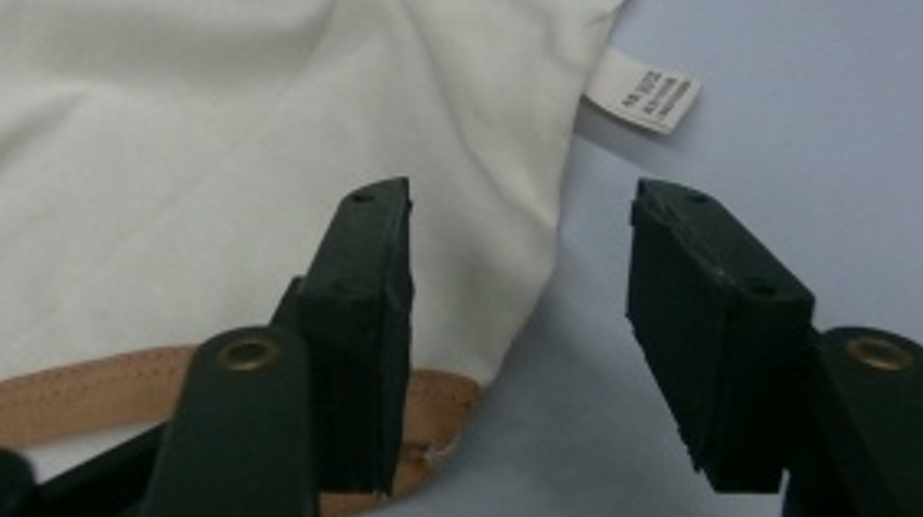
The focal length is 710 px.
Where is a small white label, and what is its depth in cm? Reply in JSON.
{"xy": [646, 96], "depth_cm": 14.8}
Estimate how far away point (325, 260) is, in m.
0.078
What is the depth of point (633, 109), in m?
0.146
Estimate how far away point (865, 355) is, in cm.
6.7
